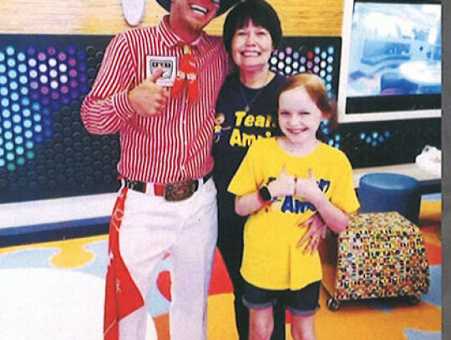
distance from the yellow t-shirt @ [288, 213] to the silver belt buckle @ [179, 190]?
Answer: Close to 0.38 m.
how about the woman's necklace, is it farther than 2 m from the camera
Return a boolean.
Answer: True
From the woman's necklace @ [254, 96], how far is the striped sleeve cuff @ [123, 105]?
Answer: It's about 0.44 m.
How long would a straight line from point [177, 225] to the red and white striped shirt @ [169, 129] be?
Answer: Close to 0.34 m.
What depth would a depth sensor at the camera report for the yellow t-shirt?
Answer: Looks like 2.72 m.
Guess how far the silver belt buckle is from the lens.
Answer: Close to 2.82 m.
